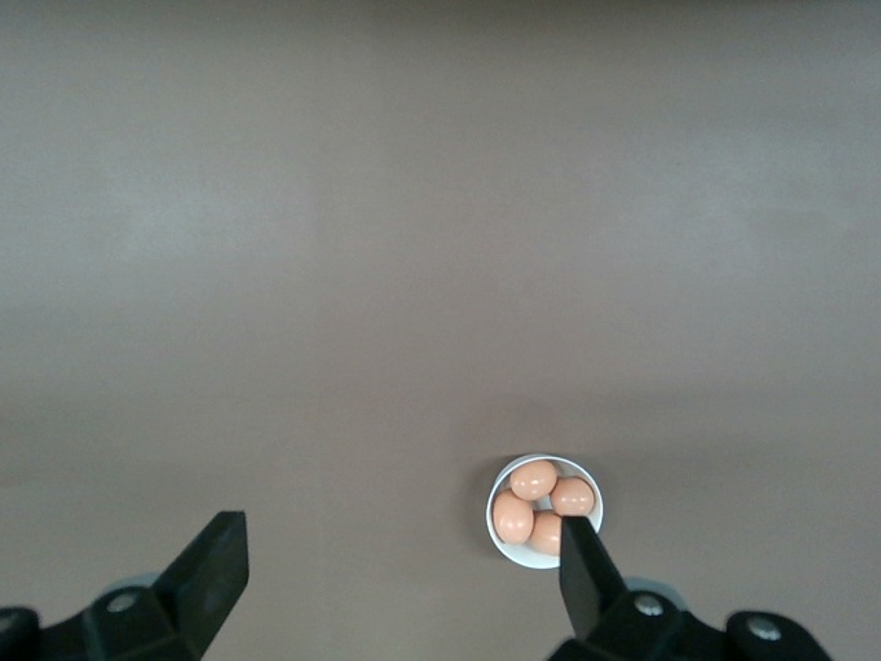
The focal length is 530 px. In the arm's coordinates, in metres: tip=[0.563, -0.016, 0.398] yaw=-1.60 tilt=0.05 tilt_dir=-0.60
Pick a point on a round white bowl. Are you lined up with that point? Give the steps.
Round white bowl: pixel (521, 554)
Going straight down, the gripper lands at: (419, 362)
Gap right in the picture ≈ 0.099 m
Gap up in the picture ≈ -0.193 m
Picture right, in the arm's axes = (cos(yaw), sin(yaw)) = (cos(-1.60), sin(-1.60)) = (-0.029, -1.000)
Picture up, in the arm's axes = (-sin(yaw), cos(yaw)) = (1.000, -0.029)
Move = gap right × picture right + gap up × picture up = 0.099 × (-0.029, -1.000) + (-0.193) × (1.000, -0.029) = (-0.196, -0.093) m
New position = tip + move = (0.563, -0.016) + (-0.196, -0.093) = (0.367, -0.109) m
Length of the move = √((-0.196)² + (-0.093)²) = 0.217 m
Lined up (within 0.02 m)? 0.217 ≥ 0.02, so no
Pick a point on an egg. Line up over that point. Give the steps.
Egg: pixel (512, 512)
Going straight down, the gripper lands at: (419, 362)
Gap right in the picture ≈ 0.090 m
Gap up in the picture ≈ -0.148 m
Picture right, in the arm's axes = (cos(yaw), sin(yaw)) = (cos(-1.60), sin(-1.60)) = (-0.029, -1.000)
Picture up, in the arm's axes = (-sin(yaw), cos(yaw)) = (1.000, -0.029)
Move = gap right × picture right + gap up × picture up = 0.090 × (-0.029, -1.000) + (-0.148) × (1.000, -0.029) = (-0.151, -0.086) m
New position = tip + move = (0.563, -0.016) + (-0.151, -0.086) = (0.412, -0.102) m
Length of the move = √((-0.151)² + (-0.086)²) = 0.174 m
Lined up already (within 0.02 m)? 0.174 ≥ 0.02, so no
